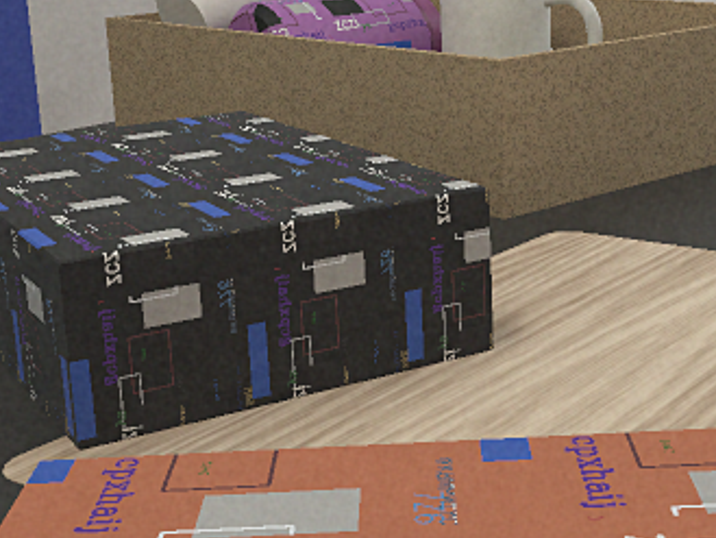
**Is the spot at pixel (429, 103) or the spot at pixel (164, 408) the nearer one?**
the spot at pixel (164, 408)

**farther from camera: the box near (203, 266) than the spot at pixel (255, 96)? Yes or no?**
no

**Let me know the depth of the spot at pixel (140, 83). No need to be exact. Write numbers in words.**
thirty-five inches

